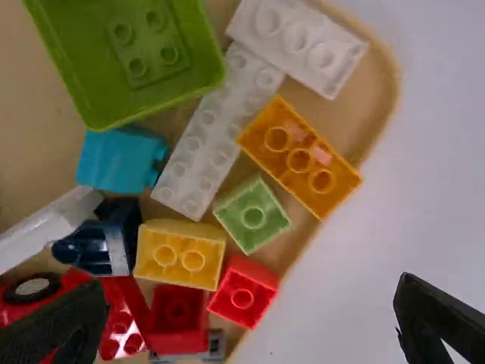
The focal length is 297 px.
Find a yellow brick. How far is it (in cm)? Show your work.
Position in the image: (180, 254)
Endpoints: (137, 245), (222, 259)
Size in the image = √((222 - 137)² + (259 - 245)²) = 86 px
Actual size ≈ 4.8 cm
Depth = focal length · actual size / size in the image = 297 · 4.8 / 86 = 16.6 cm
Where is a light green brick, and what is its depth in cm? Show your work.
Position in the image: (252, 215)
Endpoints: (233, 190), (269, 240)
Size in the image = √((269 - 233)² + (240 - 190)²) = 62 px
Actual size ≈ 3.4 cm
Depth = focal length · actual size / size in the image = 297 · 3.4 / 62 = 16.3 cm
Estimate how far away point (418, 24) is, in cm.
15.8
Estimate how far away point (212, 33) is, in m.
0.117
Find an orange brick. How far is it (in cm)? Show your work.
Position in the image: (300, 159)
Endpoints: (255, 117), (341, 201)
Size in the image = √((341 - 255)² + (201 - 117)²) = 120 px
Actual size ≈ 6.4 cm
Depth = focal length · actual size / size in the image = 297 · 6.4 / 120 = 15.8 cm
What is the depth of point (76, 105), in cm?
12.1
